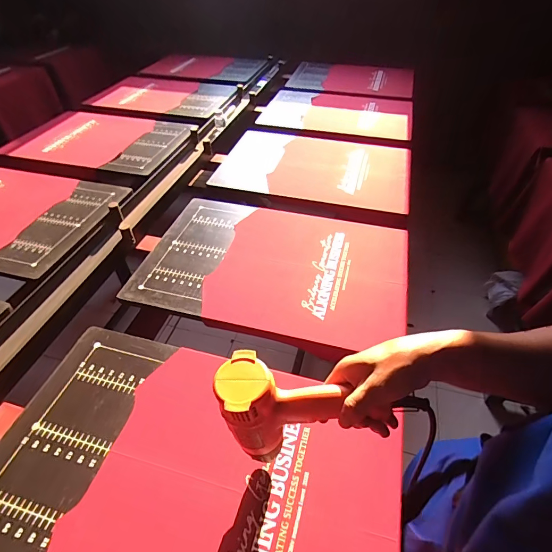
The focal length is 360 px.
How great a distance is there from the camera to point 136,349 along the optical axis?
2.247ft

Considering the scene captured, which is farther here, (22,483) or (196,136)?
(196,136)

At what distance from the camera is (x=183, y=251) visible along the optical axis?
2.961ft

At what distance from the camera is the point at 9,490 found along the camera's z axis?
0.52 metres

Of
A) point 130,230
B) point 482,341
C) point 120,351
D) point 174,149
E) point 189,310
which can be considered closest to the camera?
point 482,341

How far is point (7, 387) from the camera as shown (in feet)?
2.17

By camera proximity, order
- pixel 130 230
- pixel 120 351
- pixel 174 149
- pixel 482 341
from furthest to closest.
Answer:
pixel 174 149, pixel 130 230, pixel 120 351, pixel 482 341

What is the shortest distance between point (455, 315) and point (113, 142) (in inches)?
76.97

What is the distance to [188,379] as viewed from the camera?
2.064ft

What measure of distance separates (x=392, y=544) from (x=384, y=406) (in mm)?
240

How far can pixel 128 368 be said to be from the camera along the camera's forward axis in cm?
65.7

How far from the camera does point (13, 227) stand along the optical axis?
1046 mm

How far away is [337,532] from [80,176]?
1.25 m

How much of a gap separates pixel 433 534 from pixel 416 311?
5.885ft

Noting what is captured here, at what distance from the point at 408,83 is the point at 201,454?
2.06m

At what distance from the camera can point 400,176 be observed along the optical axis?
1.18 m

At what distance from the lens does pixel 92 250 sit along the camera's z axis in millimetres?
906

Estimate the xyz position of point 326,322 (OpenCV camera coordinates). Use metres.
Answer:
(0.103, 0.095, 0.738)

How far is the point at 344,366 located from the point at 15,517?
49.9 centimetres

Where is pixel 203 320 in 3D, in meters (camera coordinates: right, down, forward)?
(-0.150, 0.092, 0.750)

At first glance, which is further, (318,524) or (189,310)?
(189,310)

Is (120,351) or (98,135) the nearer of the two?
(120,351)

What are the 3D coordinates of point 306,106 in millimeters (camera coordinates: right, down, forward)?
(144, -812, 1725)
